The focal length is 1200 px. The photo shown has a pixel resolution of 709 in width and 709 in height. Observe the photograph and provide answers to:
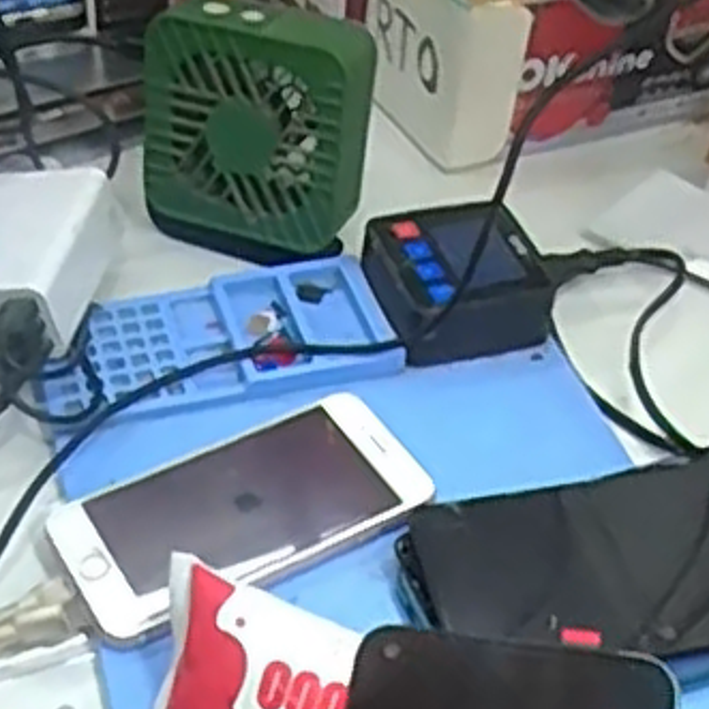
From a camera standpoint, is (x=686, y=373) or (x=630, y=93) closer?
(x=686, y=373)

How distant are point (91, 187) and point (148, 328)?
6.7 centimetres

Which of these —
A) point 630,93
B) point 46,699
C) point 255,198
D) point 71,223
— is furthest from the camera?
point 630,93

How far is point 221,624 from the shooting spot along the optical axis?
1.190 feet

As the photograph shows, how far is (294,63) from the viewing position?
1.687ft

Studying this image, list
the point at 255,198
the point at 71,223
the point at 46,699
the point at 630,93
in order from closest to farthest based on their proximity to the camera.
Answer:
1. the point at 46,699
2. the point at 71,223
3. the point at 255,198
4. the point at 630,93

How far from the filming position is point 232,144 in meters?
0.539

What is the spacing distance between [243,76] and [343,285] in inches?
4.04

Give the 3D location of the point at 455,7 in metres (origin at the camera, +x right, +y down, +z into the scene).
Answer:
(0.049, -0.172, 0.610)

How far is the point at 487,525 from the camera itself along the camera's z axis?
42.9cm

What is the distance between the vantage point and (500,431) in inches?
19.62

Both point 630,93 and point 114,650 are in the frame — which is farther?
point 630,93

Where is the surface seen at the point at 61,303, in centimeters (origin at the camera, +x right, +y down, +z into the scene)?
(-11.9, -2.1, 48.2)

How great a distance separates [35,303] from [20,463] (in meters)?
0.065

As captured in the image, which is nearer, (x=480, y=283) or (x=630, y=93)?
(x=480, y=283)

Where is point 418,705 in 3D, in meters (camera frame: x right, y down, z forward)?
(0.015, 0.080, 0.269)

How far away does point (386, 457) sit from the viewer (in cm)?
46.5

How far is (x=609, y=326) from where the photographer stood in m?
0.561

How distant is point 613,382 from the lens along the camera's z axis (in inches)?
20.91

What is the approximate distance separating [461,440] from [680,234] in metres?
0.170

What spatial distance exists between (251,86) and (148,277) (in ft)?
0.349

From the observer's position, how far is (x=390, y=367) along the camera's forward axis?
50.8cm

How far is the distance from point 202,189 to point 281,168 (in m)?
0.039
